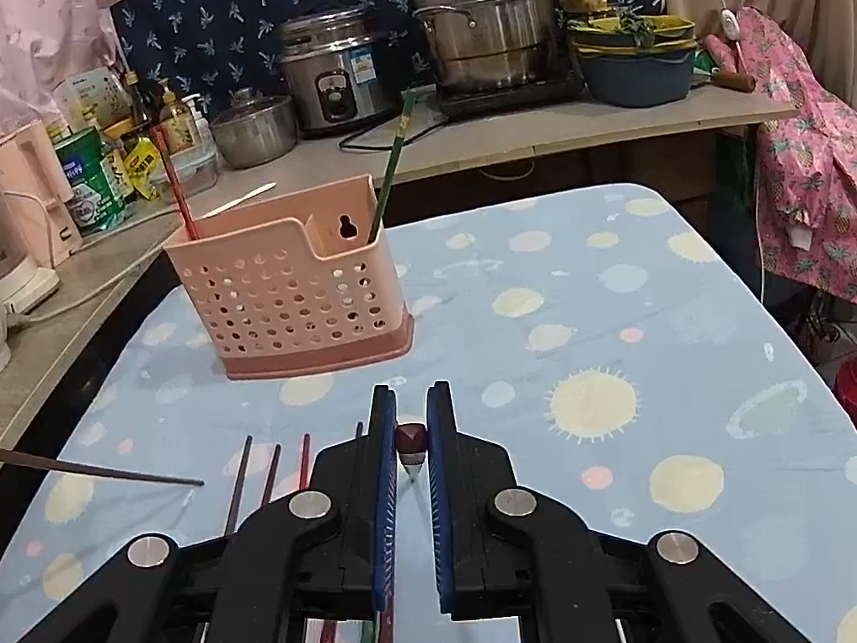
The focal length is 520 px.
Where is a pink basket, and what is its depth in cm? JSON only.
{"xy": [285, 280], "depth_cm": 41.3}
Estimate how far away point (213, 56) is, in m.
1.252
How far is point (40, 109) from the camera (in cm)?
92.7
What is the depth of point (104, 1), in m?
1.098
